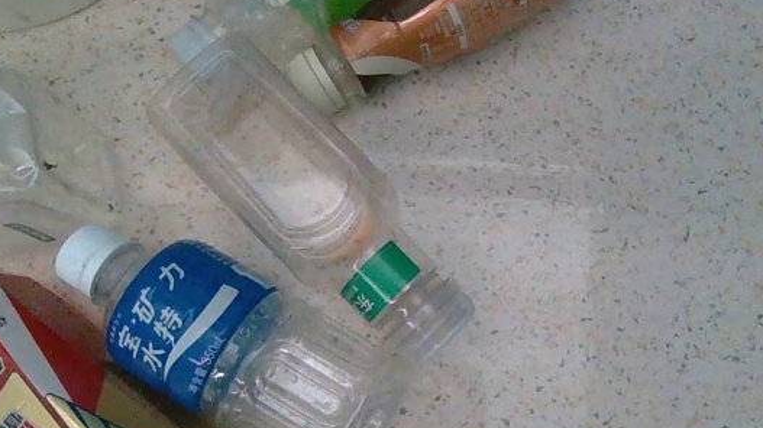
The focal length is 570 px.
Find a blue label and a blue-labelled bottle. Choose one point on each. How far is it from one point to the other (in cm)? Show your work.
Blue label: pixel (180, 311), depth ≈ 21.8 cm
Blue-labelled bottle: pixel (296, 386), depth ≈ 21.6 cm
Difference across the image ≈ 5.3 cm
Depth difference = 21.8 - 21.6 = 0.2 cm
Total distance = √(difference across the image² + depth difference²) = √(5.3² + 0.2²) = 5.3 cm
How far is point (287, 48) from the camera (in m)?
0.27
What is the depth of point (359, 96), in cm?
28.4
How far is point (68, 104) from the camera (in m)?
0.30
